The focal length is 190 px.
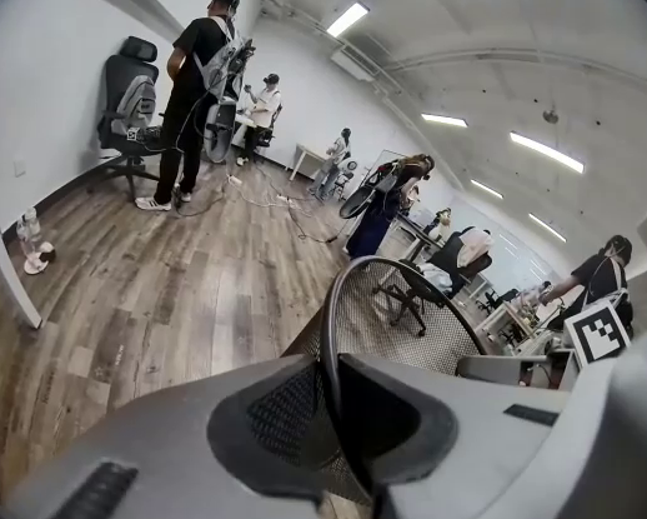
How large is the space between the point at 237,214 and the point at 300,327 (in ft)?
4.191

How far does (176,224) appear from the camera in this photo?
1185 mm

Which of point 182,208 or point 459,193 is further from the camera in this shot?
point 459,193

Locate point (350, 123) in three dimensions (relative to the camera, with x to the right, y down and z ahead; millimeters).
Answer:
(671, -3430, 4090)

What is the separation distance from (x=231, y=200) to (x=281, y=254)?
2.997 ft

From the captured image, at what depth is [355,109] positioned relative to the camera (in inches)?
153.42

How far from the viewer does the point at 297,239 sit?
197.7cm

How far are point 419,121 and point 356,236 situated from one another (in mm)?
4350

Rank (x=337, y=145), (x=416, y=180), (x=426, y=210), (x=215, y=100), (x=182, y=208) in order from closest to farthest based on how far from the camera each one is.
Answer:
(x=215, y=100) → (x=182, y=208) → (x=416, y=180) → (x=426, y=210) → (x=337, y=145)

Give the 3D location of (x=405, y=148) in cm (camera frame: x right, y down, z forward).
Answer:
(235.5, -321.5, 470.0)

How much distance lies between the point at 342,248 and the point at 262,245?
114.7 centimetres

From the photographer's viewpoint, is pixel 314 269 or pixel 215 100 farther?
pixel 314 269

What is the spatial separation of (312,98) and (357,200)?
139.85 inches

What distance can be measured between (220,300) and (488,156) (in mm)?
6709

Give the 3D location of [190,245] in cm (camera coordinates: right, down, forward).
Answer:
(-90.1, -9.3, 111.9)

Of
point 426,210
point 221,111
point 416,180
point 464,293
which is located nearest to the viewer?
point 221,111

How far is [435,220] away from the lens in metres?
2.130

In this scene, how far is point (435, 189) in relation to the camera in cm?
516.1

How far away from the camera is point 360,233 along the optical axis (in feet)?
7.027

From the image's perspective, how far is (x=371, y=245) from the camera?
2.046 m

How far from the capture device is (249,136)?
3.269 metres

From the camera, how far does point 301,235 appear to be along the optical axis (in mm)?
2086

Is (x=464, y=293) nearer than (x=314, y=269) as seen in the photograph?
No
